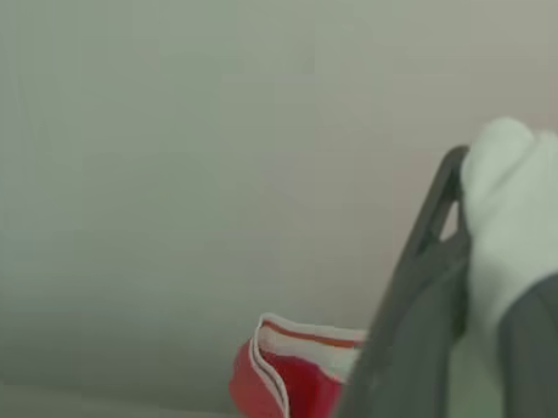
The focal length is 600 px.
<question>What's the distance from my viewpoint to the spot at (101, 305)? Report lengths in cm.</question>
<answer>Around 43.8 centimeters.</answer>
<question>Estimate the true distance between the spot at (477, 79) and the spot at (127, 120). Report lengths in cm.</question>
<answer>Around 19.7 centimeters.</answer>
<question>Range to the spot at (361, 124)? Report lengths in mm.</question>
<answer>Around 350 millimeters.</answer>
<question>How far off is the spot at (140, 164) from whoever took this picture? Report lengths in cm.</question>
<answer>Around 37.7 centimeters.</answer>
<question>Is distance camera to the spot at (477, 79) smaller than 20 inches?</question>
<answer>Yes.</answer>
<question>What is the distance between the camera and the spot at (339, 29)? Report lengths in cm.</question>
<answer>Around 31.9 centimeters.</answer>
